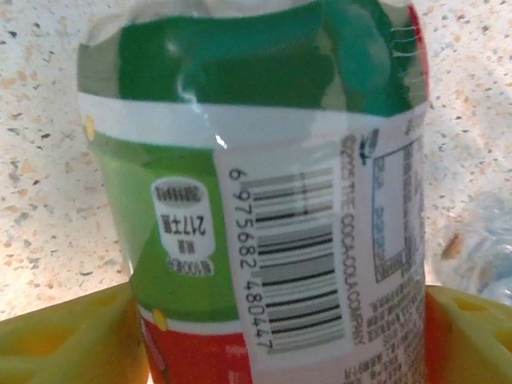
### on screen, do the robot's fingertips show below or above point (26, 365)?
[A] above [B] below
[A]

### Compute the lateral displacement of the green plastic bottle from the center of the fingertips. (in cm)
0.5 cm to the left.

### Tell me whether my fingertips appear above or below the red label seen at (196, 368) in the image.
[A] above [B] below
[A]

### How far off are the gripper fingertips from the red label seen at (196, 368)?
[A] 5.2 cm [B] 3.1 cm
[B]

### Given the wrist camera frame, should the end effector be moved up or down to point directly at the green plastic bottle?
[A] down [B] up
[B]

